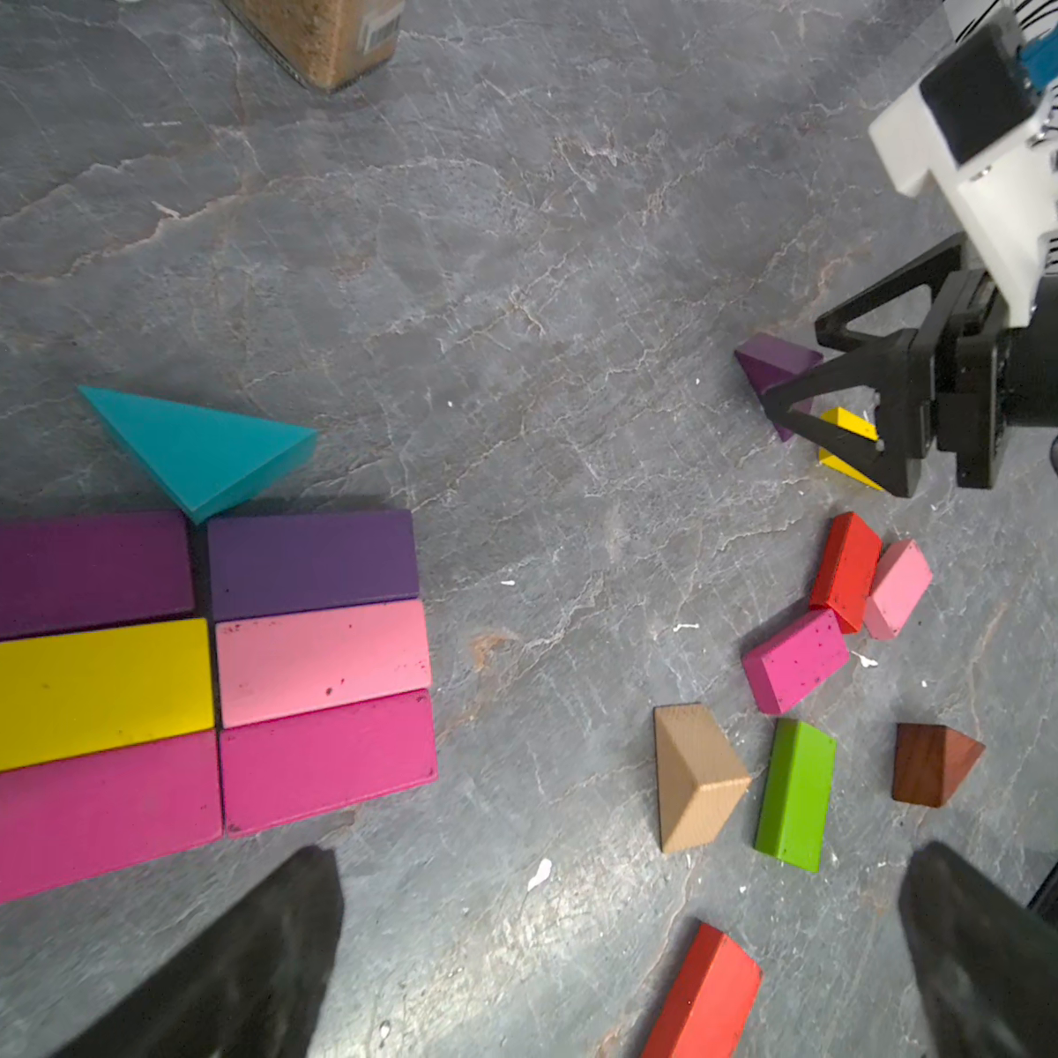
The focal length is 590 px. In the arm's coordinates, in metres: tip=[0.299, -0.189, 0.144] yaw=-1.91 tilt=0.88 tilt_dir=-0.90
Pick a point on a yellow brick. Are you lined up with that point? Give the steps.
Yellow brick: at (20, 703)
Where the gripper would land if it went straight down: (417, 781)
Offset right in the image ≈ -0.101 m
Offset up in the image ≈ 0.024 m
Image right, in the arm's axes = (cos(yaw), sin(yaw)) = (cos(-1.91), sin(-1.91)) = (-0.333, -0.943)
Image up, in the arm's axes = (-sin(yaw), cos(yaw)) = (0.943, -0.333)
Move = offset right * image right + offset up * image up = -0.101 * (-0.333, -0.943) + 0.024 * (0.943, -0.333) = (0.056, 0.087) m
New position = tip + move = (0.299, -0.189) + (0.056, 0.087) = (0.355, -0.102) m
Length of the move = sqrt(0.056^2 + 0.087^2) = 0.103 m
Lined up (within 0.02 m)? 0.103 >= 0.02, so no
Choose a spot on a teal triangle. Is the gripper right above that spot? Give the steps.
Teal triangle: at (214, 457)
Where the gripper would land if it went straight down: (417, 781)
Offset right in the image ≈ -0.068 m
Offset up in the image ≈ 0.087 m
Image right, in the arm's axes = (cos(yaw), sin(yaw)) = (cos(-1.91), sin(-1.91)) = (-0.333, -0.943)
Image up, in the arm's axes = (-sin(yaw), cos(yaw)) = (0.943, -0.333)
Move = offset right * image right + offset up * image up = -0.068 * (-0.333, -0.943) + 0.087 * (0.943, -0.333) = (0.105, 0.035) m
New position = tip + move = (0.299, -0.189) + (0.105, 0.035) = (0.404, -0.154) m
Length of the move = sqrt(0.105^2 + 0.035^2) = 0.111 m
Lined up (within 0.02 m)? 0.111 >= 0.02, so no
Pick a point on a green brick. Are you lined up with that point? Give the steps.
Green brick: at (802, 755)
Where the gripper would land if it went straight down: (417, 781)
Offset right in the image ≈ 0.182 m
Offset up in the image ≈ -0.003 m
Image right, in the arm's axes = (cos(yaw), sin(yaw)) = (cos(-1.91), sin(-1.91)) = (-0.333, -0.943)
Image up, in the arm's axes = (-sin(yaw), cos(yaw)) = (0.943, -0.333)
Move = offset right * image right + offset up * image up = 0.182 * (-0.333, -0.943) + (-0.003) * (0.943, -0.333) = (-0.063, -0.171) m
New position = tip + move = (0.299, -0.189) + (-0.063, -0.171) = (0.236, -0.360) m
Length of the move = sqrt((-0.063)^2 + (-0.171)^2) = 0.182 m
Lined up (within 0.02 m)? 0.182 >= 0.02, so no
